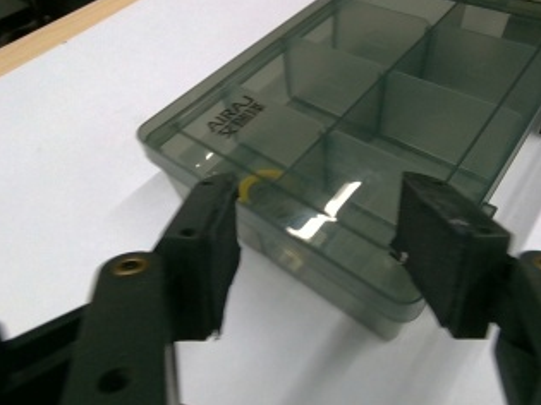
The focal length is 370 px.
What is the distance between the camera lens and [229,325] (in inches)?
6.10

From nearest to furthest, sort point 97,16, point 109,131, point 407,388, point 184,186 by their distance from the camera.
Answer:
1. point 407,388
2. point 184,186
3. point 109,131
4. point 97,16

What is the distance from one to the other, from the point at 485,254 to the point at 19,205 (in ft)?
0.77

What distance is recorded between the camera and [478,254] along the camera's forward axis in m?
0.07

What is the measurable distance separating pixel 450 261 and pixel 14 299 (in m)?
0.19

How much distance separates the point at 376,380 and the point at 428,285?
65 millimetres

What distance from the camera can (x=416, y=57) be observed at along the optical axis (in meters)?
0.19

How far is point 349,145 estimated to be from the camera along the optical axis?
0.492 ft

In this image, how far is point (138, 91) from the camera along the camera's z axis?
0.27 metres

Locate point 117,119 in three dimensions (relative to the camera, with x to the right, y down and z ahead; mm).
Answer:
(-100, -55, 252)

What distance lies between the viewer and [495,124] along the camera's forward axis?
13.9 cm

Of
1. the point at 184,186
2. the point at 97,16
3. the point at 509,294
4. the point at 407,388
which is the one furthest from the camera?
the point at 97,16

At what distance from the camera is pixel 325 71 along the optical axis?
0.655ft

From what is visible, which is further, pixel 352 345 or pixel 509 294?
pixel 352 345

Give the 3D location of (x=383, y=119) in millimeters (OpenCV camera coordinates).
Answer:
(60, -44, 194)

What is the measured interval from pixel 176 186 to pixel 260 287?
67 mm

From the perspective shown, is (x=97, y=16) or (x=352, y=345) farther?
(x=97, y=16)

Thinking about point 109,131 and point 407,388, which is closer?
point 407,388

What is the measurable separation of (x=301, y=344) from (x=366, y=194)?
7.0 cm

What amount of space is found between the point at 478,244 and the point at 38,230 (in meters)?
0.21

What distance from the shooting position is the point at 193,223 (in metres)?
0.08

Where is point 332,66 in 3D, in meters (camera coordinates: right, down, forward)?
(0.033, -0.072, 0.194)

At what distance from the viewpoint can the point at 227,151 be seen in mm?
154
